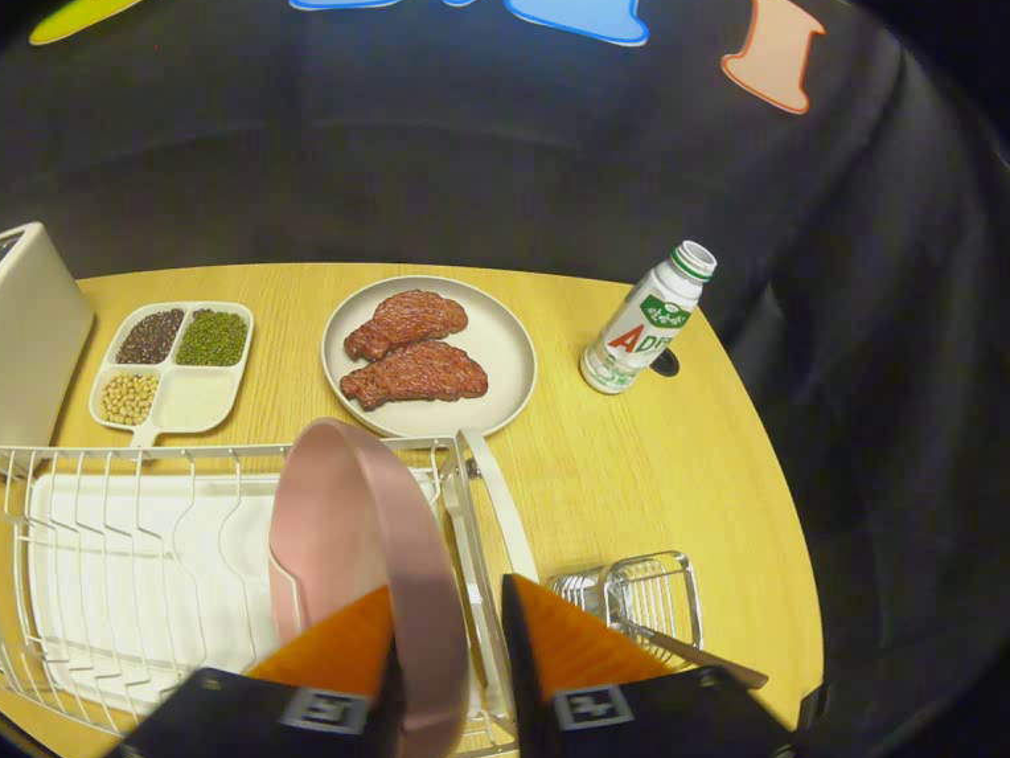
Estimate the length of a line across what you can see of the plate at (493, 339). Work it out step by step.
True size: about 19.8 cm
Edges: (323, 355), (534, 355)
Size in the image = 534 - 323 = 211 px
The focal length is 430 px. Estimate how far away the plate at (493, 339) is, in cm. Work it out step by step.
Distance = focal length * true size / size in the image = 430 * 19.8 / 211 = 40.4 cm
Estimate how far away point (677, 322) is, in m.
0.33
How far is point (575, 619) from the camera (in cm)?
10.7
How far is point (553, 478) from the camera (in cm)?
36.6
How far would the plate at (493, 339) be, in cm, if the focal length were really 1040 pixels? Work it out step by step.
Distance = focal length * true size / size in the image = 1040 * 19.8 / 211 = 97.6 cm
